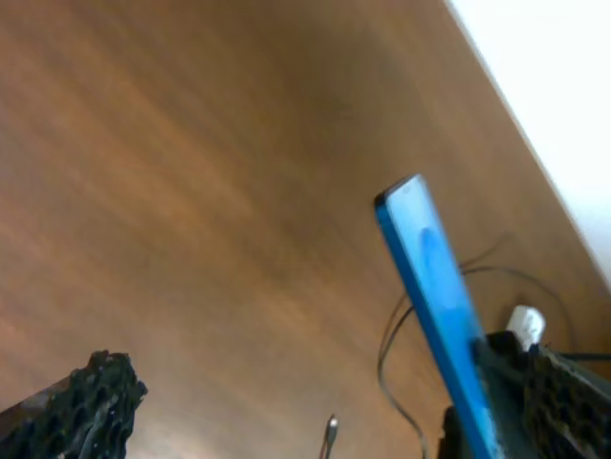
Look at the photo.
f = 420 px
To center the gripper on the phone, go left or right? Right.
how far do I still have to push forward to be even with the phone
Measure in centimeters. 11.5 centimeters.
